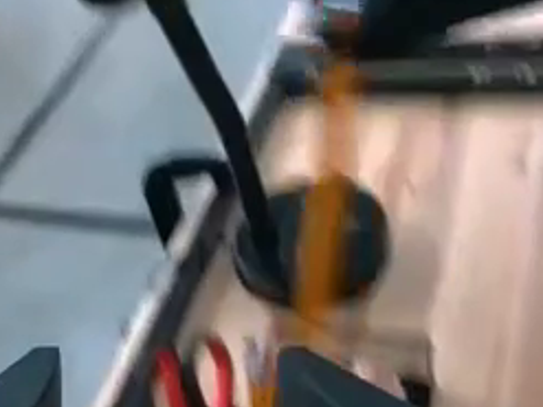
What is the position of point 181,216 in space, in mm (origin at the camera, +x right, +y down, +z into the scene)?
(-89, 13, 698)

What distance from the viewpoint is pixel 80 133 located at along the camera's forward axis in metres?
2.417

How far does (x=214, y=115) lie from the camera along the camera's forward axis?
519 mm

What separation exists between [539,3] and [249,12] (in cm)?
263.4

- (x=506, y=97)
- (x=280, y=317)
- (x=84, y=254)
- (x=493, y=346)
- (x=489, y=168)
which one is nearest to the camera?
(x=493, y=346)

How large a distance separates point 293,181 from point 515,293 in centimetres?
19.7

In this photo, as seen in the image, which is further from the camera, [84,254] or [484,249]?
[84,254]

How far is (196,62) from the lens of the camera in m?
0.485

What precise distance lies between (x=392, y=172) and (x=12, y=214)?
1.747 m

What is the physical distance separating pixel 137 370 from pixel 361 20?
398mm

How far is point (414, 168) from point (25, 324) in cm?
140.8

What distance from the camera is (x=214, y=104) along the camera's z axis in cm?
51.2

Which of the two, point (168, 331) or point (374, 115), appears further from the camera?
point (374, 115)

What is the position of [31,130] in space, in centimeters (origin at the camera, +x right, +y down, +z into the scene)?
(-86.3, -26.8, 249.3)

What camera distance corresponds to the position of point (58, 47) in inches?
113.99

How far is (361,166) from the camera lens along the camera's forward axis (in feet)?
2.248

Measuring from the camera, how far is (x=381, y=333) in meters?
0.546

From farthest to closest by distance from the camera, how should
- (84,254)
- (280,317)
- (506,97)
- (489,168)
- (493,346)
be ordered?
(84,254), (506,97), (489,168), (280,317), (493,346)

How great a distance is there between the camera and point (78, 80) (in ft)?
8.773

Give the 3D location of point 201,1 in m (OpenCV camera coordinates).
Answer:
(-0.291, -0.807, 2.922)

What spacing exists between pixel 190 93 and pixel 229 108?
196.9 centimetres

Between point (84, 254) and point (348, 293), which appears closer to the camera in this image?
point (348, 293)

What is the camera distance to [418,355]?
20.55 inches
